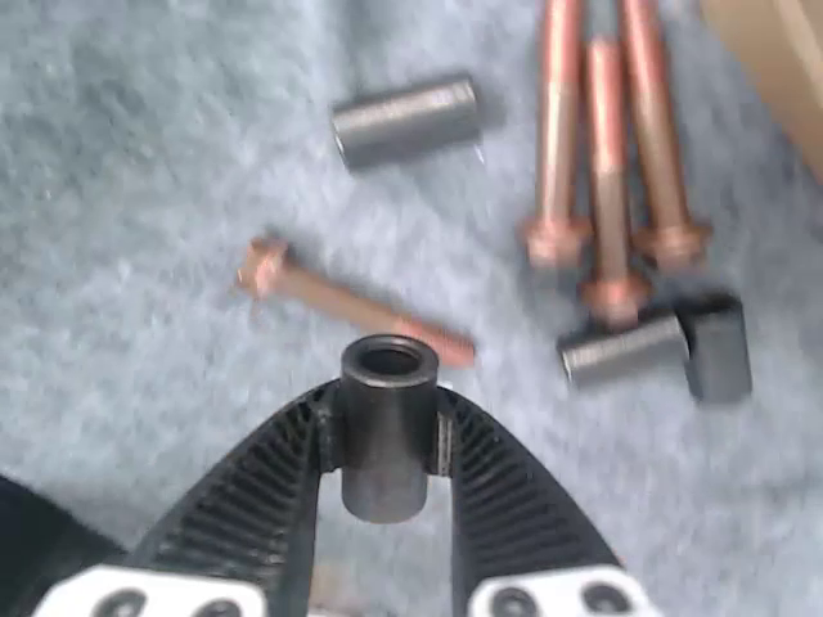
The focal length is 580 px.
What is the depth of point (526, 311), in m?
0.185
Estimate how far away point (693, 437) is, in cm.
20.6
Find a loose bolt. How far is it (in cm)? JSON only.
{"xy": [347, 304], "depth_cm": 18.4}
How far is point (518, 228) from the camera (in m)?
0.174
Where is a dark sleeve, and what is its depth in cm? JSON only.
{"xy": [386, 451], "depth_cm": 11.4}
